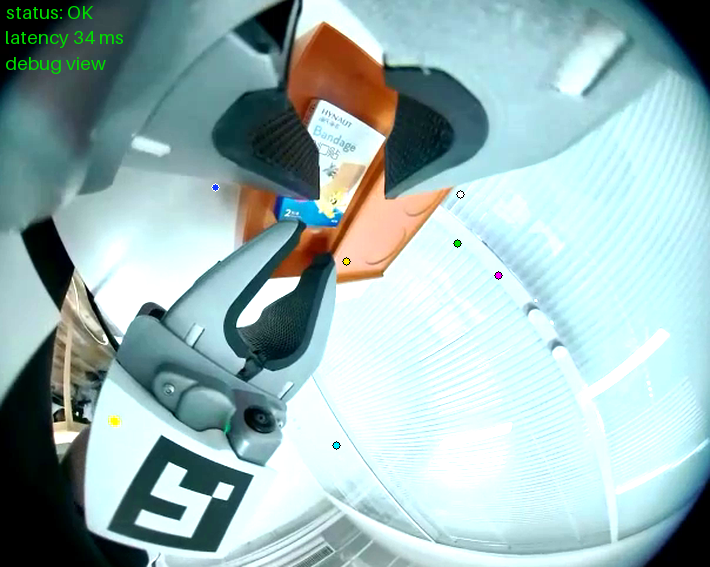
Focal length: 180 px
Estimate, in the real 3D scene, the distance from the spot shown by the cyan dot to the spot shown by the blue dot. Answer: approx. 1470 mm
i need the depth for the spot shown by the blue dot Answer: approx. 138 mm
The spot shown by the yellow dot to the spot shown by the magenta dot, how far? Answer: approx. 311 mm
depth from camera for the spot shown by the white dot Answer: approx. 353 mm
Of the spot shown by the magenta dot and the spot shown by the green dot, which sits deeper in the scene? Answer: the spot shown by the green dot
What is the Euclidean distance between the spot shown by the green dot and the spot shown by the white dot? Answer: approx. 118 mm
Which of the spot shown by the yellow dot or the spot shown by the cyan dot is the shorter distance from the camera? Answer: the spot shown by the yellow dot
